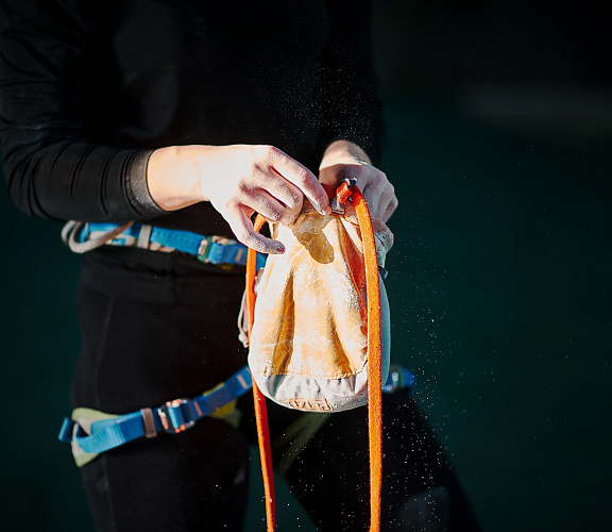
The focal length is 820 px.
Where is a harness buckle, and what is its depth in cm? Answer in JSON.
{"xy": [174, 416], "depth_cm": 81.6}
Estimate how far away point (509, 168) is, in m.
0.980
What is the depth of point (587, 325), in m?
1.009
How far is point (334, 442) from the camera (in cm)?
82.9
